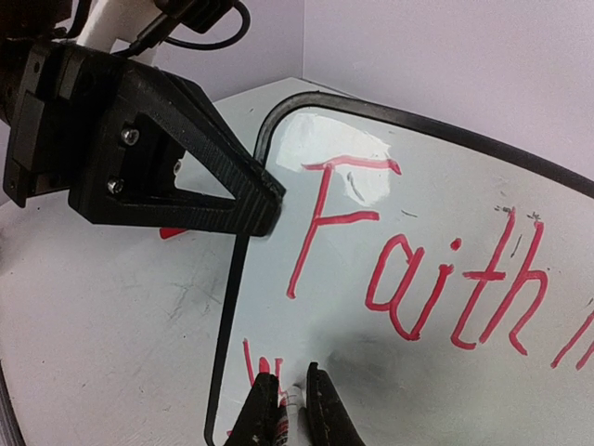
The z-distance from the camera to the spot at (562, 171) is 7.8 cm.
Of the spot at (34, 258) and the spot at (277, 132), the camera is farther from the spot at (34, 258).
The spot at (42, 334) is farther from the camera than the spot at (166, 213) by 12.0 cm.
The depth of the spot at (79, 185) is 11.2 cm.
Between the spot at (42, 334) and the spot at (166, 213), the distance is 25.6 cm.
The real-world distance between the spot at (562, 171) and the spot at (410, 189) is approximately 5.5 cm.
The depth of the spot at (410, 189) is 9.9 cm.
